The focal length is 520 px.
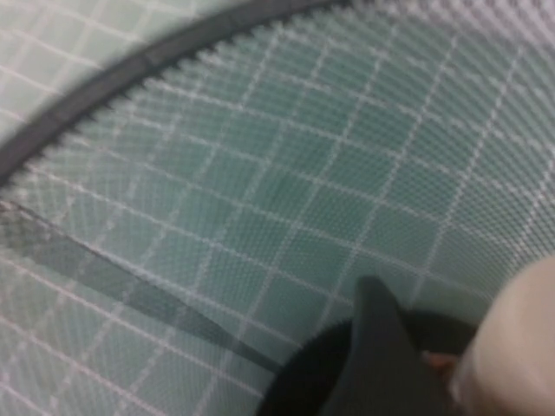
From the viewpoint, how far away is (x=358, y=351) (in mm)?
75

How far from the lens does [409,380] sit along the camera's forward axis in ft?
0.20

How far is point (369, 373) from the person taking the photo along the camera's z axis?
65 mm
